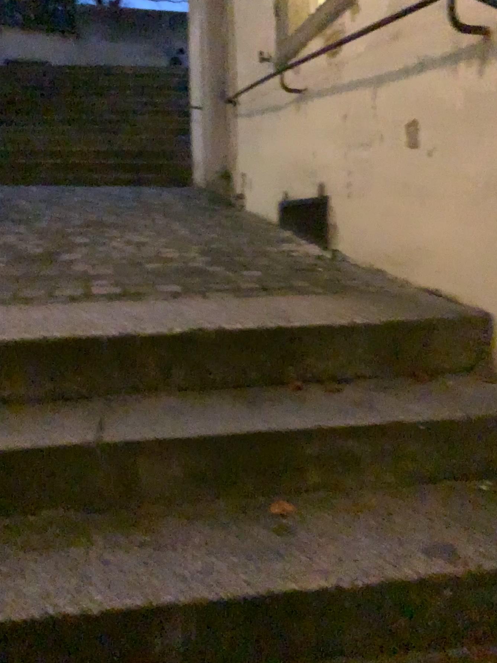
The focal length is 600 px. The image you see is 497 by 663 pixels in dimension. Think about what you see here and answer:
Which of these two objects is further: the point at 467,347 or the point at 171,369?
the point at 467,347

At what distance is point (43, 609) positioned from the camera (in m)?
0.99

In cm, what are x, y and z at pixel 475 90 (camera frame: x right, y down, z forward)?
(61, -65, 158)

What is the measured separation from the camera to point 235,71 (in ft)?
14.0

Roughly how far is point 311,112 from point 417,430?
194 centimetres

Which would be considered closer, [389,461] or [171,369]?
[389,461]

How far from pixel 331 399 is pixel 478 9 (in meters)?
1.08

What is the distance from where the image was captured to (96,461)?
1260 mm

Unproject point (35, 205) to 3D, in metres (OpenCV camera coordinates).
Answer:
(-1.48, -0.88, 4.13)

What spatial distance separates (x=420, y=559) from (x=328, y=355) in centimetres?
63

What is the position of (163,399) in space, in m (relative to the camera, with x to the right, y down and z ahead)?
(-0.20, 0.16, 1.44)

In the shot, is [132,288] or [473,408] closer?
[473,408]

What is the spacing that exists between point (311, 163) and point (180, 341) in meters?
1.64

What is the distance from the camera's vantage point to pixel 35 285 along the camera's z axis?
1964mm

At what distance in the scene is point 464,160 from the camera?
1662 mm

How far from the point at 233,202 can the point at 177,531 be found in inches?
134

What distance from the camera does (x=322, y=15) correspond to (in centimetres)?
262

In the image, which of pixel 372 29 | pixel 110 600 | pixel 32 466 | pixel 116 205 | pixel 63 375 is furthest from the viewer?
pixel 116 205

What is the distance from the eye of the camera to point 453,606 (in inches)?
42.1

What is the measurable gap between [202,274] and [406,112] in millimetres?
881

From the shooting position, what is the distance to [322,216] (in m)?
2.78

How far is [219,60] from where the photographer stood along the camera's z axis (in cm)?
464

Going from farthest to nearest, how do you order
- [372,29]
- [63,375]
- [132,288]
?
1. [372,29]
2. [132,288]
3. [63,375]
